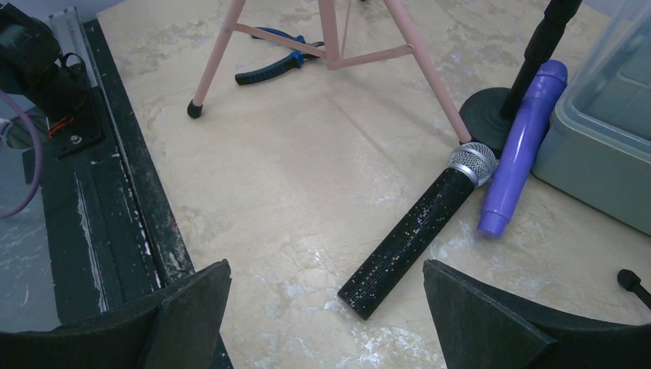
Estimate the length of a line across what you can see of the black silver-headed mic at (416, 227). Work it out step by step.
True size ≈ 22.5 cm
Endpoints: (349, 305), (487, 146)
Apparent size = √((487 − 349)² + (305 − 146)²) = 211 px
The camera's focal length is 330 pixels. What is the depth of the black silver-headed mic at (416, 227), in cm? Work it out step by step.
Distance = focal length × true size ÷ apparent size = 330 × 22.5 ÷ 211 = 35.2 cm
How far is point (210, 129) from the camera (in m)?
0.486
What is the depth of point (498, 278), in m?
0.342
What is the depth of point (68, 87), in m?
0.494
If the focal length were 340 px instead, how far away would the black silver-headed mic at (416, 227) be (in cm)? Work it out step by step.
Distance = focal length × true size ÷ apparent size = 340 × 22.5 ÷ 211 = 36.3 cm
